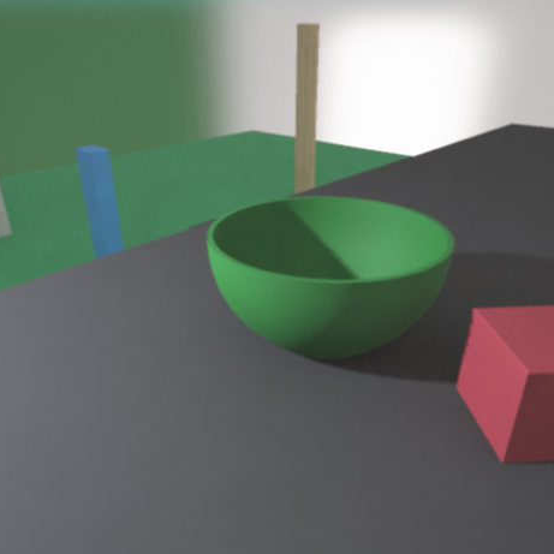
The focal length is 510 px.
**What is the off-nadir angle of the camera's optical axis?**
About 65°.

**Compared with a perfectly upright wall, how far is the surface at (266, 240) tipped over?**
About 17°.

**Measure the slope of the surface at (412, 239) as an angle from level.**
About 80°.

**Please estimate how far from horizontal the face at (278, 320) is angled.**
About 72°.

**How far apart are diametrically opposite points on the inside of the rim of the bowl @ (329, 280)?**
About 161 millimeters.

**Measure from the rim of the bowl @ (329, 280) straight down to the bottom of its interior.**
About 76 millimeters.

